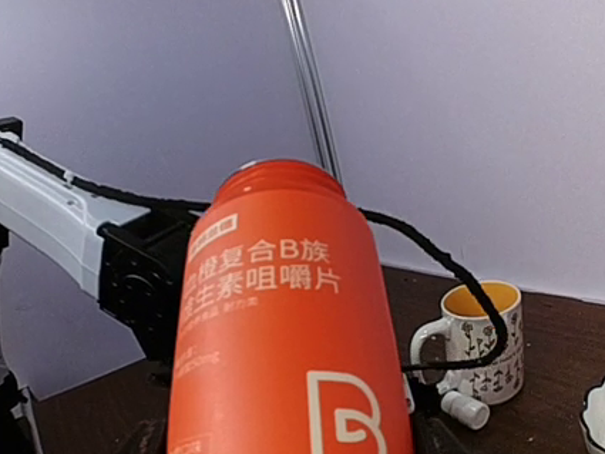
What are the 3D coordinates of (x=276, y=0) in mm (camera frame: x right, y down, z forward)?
(-52, -478, 946)

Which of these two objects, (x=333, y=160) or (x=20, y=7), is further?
(x=333, y=160)

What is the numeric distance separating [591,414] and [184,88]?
0.806 meters

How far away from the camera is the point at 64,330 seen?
764mm

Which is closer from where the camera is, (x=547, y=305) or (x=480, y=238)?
(x=547, y=305)

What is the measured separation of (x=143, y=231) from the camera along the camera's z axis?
0.284 metres

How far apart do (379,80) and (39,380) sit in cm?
82.7

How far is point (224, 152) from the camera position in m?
0.916

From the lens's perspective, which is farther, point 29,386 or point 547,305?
point 29,386

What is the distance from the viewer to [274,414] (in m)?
0.078

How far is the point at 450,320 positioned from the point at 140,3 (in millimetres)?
731

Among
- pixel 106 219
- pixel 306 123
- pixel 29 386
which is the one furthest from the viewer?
pixel 306 123

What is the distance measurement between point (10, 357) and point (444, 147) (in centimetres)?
83.1

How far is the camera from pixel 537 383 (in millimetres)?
497

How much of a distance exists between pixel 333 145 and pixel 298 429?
0.984m

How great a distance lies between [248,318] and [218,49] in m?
0.880

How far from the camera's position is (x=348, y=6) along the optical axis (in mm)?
853

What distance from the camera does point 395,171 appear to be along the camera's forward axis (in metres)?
0.909

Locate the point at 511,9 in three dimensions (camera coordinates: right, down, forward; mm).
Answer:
(305, -307, 602)

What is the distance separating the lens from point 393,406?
88 millimetres

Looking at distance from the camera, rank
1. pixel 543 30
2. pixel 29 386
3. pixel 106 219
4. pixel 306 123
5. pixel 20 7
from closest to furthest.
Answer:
pixel 106 219
pixel 543 30
pixel 20 7
pixel 29 386
pixel 306 123

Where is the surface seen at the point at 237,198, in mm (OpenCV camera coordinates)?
(-16, -7, 119)

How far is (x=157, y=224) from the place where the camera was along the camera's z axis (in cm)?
29.6
